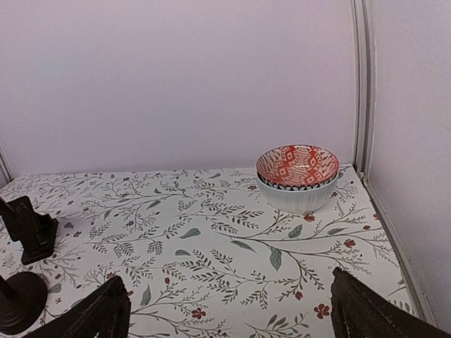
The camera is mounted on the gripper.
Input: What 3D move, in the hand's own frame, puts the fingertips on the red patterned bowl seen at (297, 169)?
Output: 4.5 in right, 3.0 in down and 10.9 in forward
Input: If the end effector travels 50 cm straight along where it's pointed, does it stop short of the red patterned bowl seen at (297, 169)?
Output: No
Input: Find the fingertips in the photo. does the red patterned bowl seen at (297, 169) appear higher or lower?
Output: Higher
